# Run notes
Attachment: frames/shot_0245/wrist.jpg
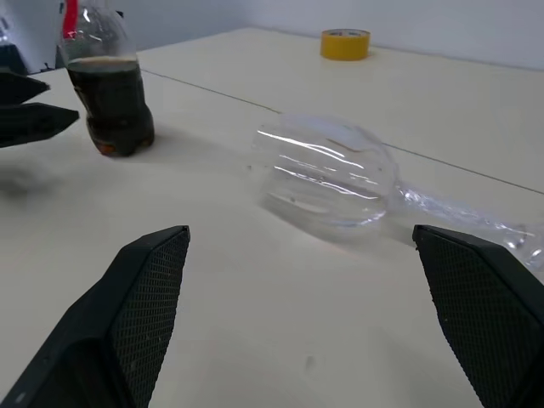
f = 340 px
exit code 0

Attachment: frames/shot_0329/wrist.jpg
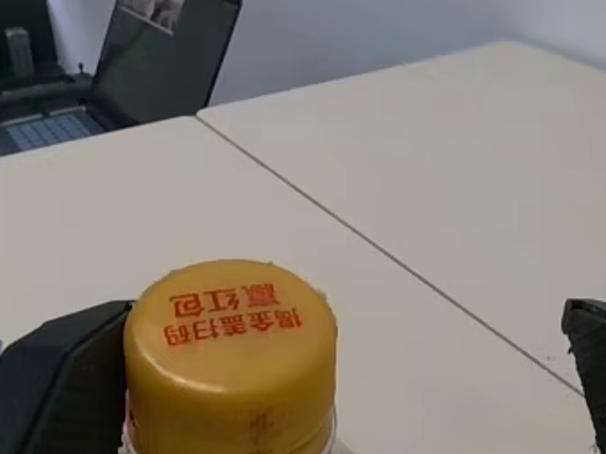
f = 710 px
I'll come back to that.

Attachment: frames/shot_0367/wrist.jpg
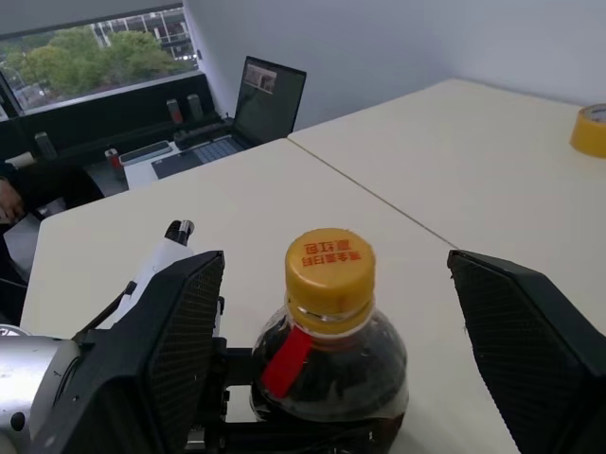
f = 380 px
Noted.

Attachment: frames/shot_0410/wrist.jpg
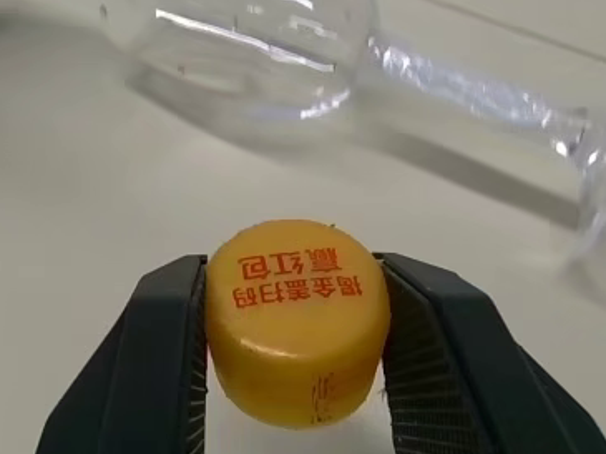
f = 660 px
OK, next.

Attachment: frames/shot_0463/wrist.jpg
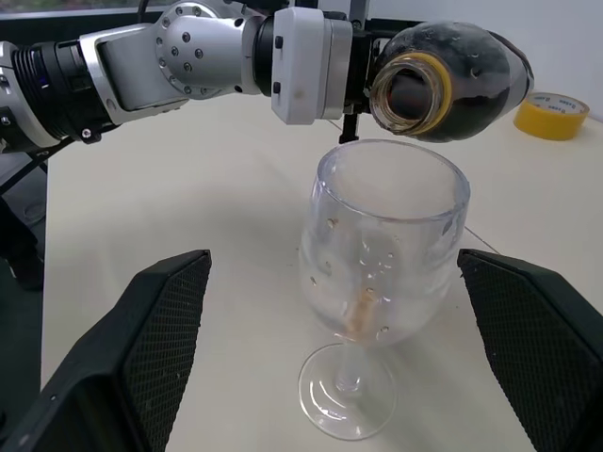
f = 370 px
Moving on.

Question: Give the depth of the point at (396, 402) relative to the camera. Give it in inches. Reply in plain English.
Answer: Depth: 9.9 in.

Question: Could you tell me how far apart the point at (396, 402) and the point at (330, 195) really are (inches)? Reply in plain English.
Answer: Approximately 7.0 in.

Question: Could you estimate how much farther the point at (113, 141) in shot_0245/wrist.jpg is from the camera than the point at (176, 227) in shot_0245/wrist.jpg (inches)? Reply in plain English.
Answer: 8.3 in, approximately.

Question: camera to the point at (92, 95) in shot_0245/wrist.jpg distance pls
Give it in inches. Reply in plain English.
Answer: I'd say 11.3 in.

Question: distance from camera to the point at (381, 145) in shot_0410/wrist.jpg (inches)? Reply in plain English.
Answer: The camera is 9.6 in from the point at (381, 145) in shot_0410/wrist.jpg.

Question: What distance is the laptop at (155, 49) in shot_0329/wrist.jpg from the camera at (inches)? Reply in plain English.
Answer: Somewhere near 35.3 in.

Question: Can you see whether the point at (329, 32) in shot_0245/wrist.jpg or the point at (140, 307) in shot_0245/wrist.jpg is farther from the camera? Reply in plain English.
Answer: That's the point at (329, 32) in shot_0245/wrist.jpg.

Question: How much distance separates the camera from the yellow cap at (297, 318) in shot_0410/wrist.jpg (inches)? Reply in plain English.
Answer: 3.3 in.

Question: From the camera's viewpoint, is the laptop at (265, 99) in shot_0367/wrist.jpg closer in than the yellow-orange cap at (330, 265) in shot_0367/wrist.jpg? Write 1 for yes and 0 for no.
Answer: 0

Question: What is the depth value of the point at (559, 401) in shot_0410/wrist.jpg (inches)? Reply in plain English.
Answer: Its depth is about 2.7 in.

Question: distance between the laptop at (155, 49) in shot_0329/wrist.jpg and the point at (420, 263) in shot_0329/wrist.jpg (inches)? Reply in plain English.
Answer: Looks like 24.1 in.

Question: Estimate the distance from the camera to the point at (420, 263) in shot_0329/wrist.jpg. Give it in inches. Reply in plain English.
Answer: 15.7 in.

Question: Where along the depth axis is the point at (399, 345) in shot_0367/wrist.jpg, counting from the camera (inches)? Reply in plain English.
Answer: Its depth is about 5.8 in.

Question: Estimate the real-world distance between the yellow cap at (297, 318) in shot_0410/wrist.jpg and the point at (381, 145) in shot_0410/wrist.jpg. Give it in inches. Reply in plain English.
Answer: Estimated: 6.6 in.

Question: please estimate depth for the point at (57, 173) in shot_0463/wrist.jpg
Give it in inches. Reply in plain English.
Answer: Its depth is about 18.5 in.

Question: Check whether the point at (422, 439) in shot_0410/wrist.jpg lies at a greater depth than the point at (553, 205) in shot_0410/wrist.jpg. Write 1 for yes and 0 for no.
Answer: 0

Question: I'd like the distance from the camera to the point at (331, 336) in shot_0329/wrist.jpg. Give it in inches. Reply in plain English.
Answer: Depth: 3.5 in.

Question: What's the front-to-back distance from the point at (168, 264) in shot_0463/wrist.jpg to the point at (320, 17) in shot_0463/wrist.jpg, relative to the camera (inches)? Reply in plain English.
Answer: Around 3.6 in deeper.

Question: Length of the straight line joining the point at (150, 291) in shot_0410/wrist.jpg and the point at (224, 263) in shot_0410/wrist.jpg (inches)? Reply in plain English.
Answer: 0.6 in or so.

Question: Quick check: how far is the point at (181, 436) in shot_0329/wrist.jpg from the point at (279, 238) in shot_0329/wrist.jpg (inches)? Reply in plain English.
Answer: I'd say 13.7 in.

